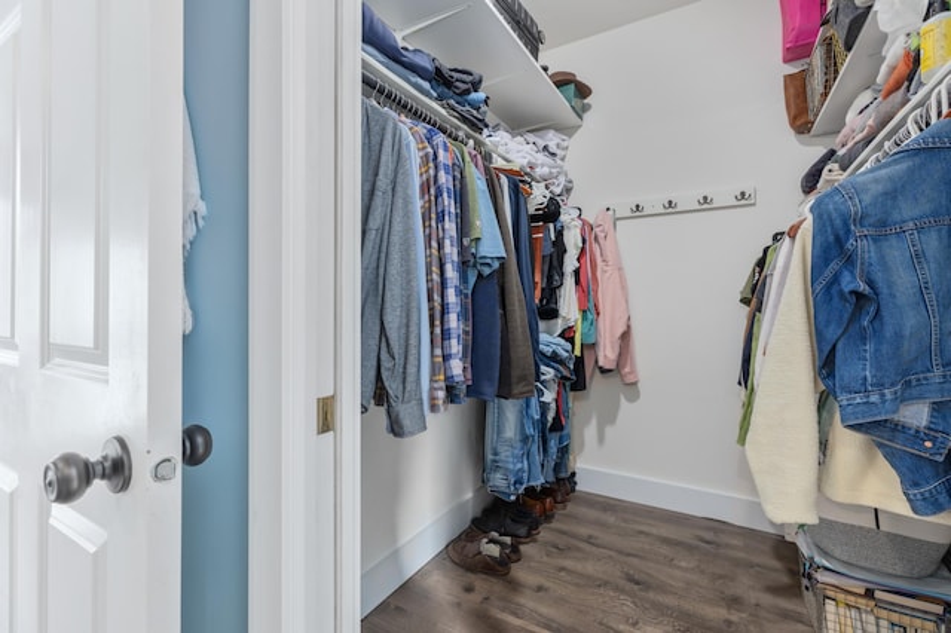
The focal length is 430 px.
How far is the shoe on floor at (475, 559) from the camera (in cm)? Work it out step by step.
Opposite edges: (446, 551), (509, 560)
Physical size across the line of sight: about 25.7 cm
Apparent size = sqrt((509 - 446)^2 + (560 - 551)^2) = 64 px
Distance = focal length * physical size / apparent size = 430 * 25.7 / 64 = 172.7 cm
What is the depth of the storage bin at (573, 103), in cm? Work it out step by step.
Opposite edges: (558, 86), (581, 118)
Physical size across the line of sight: about 22.2 cm
Apparent size = sqrt((581 - 558)^2 + (118 - 86)^2) = 39 px
Distance = focal length * physical size / apparent size = 430 * 22.2 / 39 = 244.8 cm
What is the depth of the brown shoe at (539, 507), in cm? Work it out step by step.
Opposite edges: (528, 489), (554, 517)
Physical size across the line of sight: about 19.3 cm
Apparent size = sqrt((554 - 528)^2 + (517 - 489)^2) = 38 px
Distance = focal length * physical size / apparent size = 430 * 19.3 / 38 = 218.4 cm
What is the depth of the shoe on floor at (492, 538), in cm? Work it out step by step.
Opposite edges: (465, 530), (522, 557)
Physical size across the line of sight: about 26.9 cm
Apparent size = sqrt((522 - 465)^2 + (557 - 530)^2) = 63 px
Distance = focal length * physical size / apparent size = 430 * 26.9 / 63 = 183.6 cm
